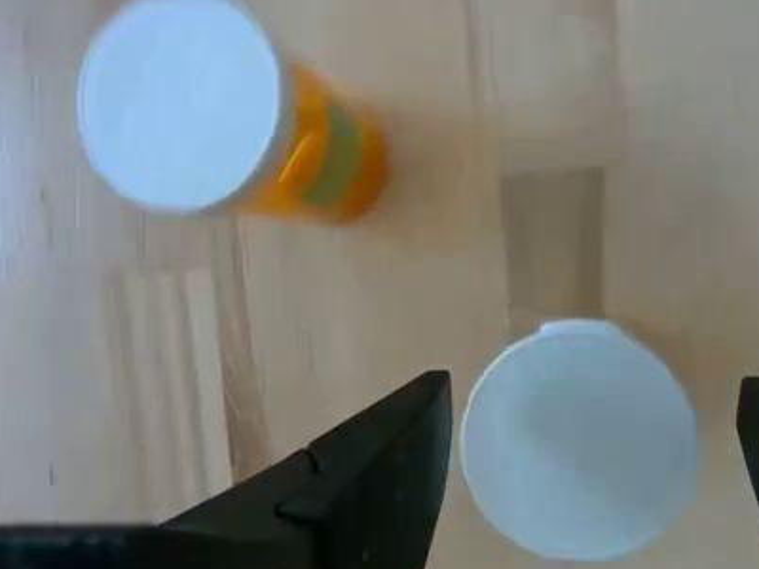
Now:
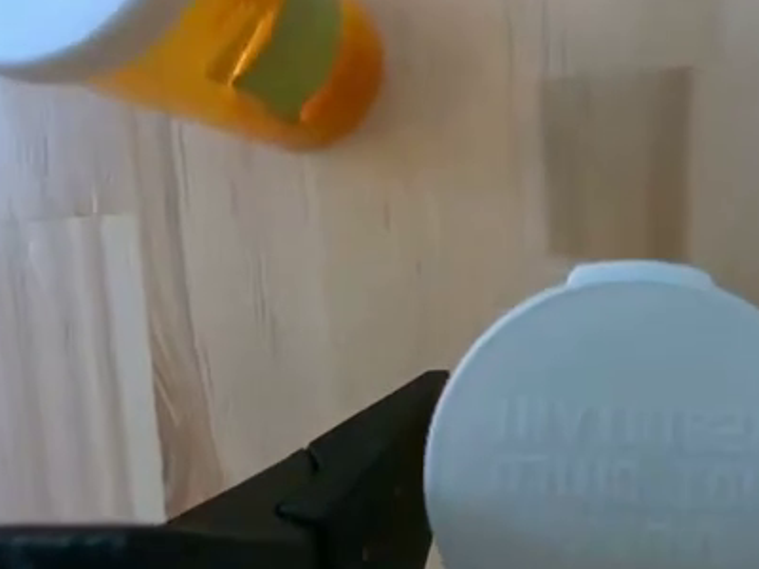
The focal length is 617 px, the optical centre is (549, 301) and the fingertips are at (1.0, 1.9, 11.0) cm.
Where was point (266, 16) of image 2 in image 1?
[310, 133]
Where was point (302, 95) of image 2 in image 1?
[338, 195]
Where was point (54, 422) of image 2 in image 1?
[149, 421]
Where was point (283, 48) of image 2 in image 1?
[331, 169]
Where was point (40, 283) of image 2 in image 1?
[139, 321]
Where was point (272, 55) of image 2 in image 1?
[325, 176]
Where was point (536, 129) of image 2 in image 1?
[498, 210]
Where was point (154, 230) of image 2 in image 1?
[224, 283]
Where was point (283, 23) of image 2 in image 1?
[328, 150]
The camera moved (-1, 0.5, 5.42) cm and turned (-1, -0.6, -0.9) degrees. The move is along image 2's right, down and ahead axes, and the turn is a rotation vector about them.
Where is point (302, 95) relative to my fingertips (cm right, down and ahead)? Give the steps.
Match in image 1: (338, 195)
Lens distortion: small
Corrected for the turn = (338, 195) rotated by (1, 0.6, 0.9) degrees = (346, 181)
Disparity in y = 181 - 95 = 86 px
Pixels from centre = 181 - 301 = -120 px
Depth = (focal length * move down - pixels from centre * move ahead) / disparity = (617 * 0.5 - (-120) * 5.42) / 86 = (308.5 - (-650.4)) / 86 = 958.9 / 86 = 11.2 cm
Right of the camera = (x - centre x) * depth / focal length = (302 - 549) * 11.2 / 617 = -4.5 cm
Down from the camera = (y - centre y) * depth / focal length = (95 - 301) * 11.2 / 617 = -3.7 cm
From the fingertips = (right, down, depth) - fingertips = (-4.5, -3.7, 11.2) - (1.0, 1.9, 11.0) = (-5.5, -5.6, 0.2) cm
Would closing now pinch that exact spot? no
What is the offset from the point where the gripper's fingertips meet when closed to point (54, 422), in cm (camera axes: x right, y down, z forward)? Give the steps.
Match in image 1: (149, 421)
Lens distortion: small
Corrected for the turn = (149, 421) rotated by (1, 0.6, 0.9) degrees = (158, 403)
Disparity in x = 158 - 54 = 104 px
Pixels from centre = 158 - 549 = -391 px
Depth = (focal length * move right - pixels from centre * move ahead) / disparity = (617 * (-1) - (-391) * 5.42) / 104 = (-617 - (-2119.22)) / 104 = 1502.22 / 104 = 14.4 cm
Right of the camera = (x - centre x) * depth / focal length = (54 - 549) * 14.4 / 617 = -11.6 cm
Down from the camera = (y - centre y) * depth / focal length = (422 - 301) * 14.4 / 617 = 2.8 cm
From the fingertips = (right, down, depth) - fingertips = (-11.6, 2.8, 14.4) - (1.0, 1.9, 11.0) = (-12.6, 0.9, 3.4) cm
Would closing now pinch that exact spot? no
